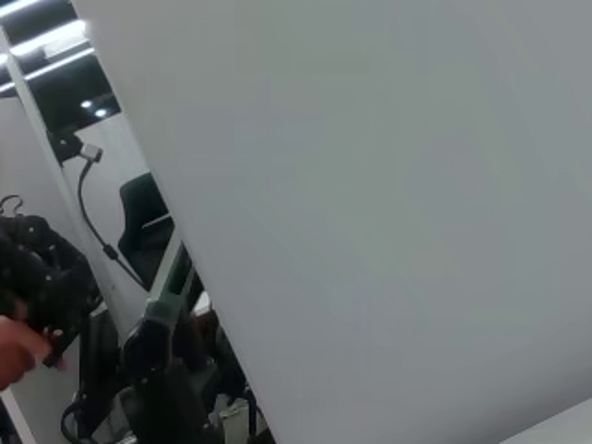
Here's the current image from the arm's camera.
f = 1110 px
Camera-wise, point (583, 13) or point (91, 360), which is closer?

Point (583, 13).

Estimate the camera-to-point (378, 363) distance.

757 mm.

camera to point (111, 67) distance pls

755 mm.

